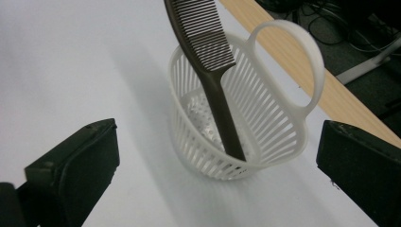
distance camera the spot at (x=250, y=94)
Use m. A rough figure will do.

It's 0.23 metres away.

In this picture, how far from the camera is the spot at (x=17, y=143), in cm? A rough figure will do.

I'd estimate 22 centimetres.

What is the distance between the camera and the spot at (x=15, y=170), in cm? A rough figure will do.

It's about 21 centimetres away.

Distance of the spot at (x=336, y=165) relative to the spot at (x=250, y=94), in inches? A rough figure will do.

I'd say 6 inches.

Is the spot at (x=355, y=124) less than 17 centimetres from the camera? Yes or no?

no

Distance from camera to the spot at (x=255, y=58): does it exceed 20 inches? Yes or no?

no

